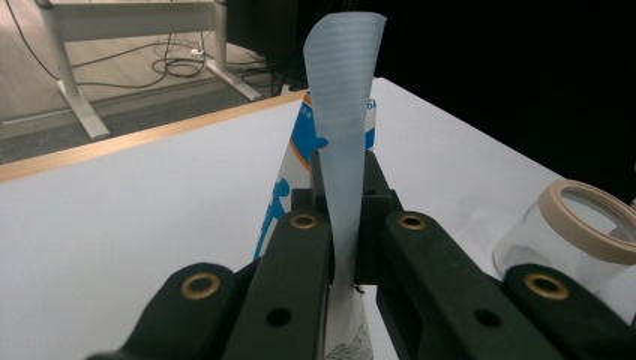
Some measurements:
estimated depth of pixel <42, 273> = 0.23 m.
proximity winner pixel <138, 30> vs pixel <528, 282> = Pixel <528, 282>.
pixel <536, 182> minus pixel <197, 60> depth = -1.54 m.
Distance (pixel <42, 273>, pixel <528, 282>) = 0.29 m.
